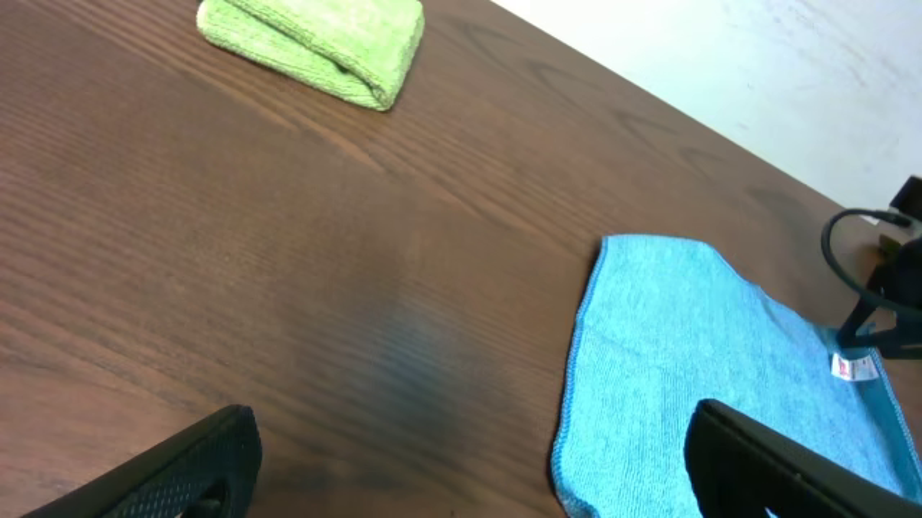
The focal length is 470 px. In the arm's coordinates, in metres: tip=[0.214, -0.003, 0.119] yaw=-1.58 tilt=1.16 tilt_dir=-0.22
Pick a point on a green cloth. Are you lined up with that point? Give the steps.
Green cloth: at (340, 43)
Spot straight below the gripper: below the picture
Gap right in the picture ≈ -0.049 m
Gap up in the picture ≈ 0.275 m
Picture right, in the arm's axes = (cos(yaw), sin(yaw)) = (cos(-1.58), sin(-1.58)) = (-0.009, -1.000)
Picture up, in the arm's axes = (-sin(yaw), cos(yaw)) = (1.000, -0.009)
Move = gap right × picture right + gap up × picture up = -0.049 × (-0.009, -1.000) + 0.275 × (1.000, -0.009) = (0.275, 0.047) m
New position = tip + move = (0.214, -0.003) + (0.275, 0.047) = (0.489, 0.044) m
Distance to move = √(0.275² + 0.047²) = 0.279 m
Lined up (within 0.02 m)? 0.279 ≥ 0.02, so no
